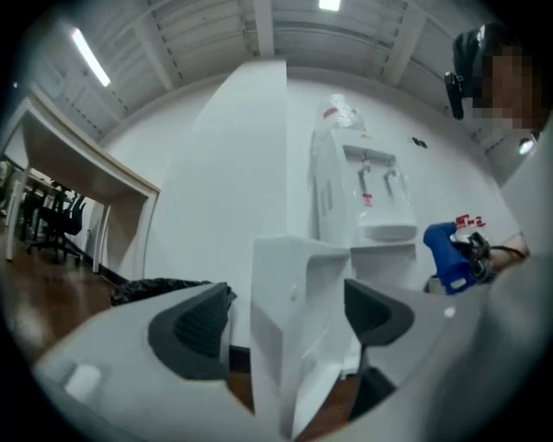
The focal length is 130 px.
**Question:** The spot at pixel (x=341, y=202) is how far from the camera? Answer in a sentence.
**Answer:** Looking through the camera, the spot at pixel (x=341, y=202) is about 354mm away.

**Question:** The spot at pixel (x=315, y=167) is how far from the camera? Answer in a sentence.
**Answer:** Looking through the camera, the spot at pixel (x=315, y=167) is about 659mm away.

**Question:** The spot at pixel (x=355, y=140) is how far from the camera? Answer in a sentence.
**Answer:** Looking through the camera, the spot at pixel (x=355, y=140) is about 398mm away.

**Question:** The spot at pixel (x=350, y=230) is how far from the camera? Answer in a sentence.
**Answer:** Looking through the camera, the spot at pixel (x=350, y=230) is about 307mm away.

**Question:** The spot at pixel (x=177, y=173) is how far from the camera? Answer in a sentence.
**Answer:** Looking through the camera, the spot at pixel (x=177, y=173) is about 436mm away.

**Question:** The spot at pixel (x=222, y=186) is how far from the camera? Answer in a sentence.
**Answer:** Looking through the camera, the spot at pixel (x=222, y=186) is about 408mm away.

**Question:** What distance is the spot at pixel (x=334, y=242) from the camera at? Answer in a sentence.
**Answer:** Looking through the camera, the spot at pixel (x=334, y=242) is about 389mm away.

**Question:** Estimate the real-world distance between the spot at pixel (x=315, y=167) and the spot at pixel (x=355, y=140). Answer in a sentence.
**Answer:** A string stretched from the spot at pixel (x=315, y=167) to the spot at pixel (x=355, y=140) would measure 276mm.

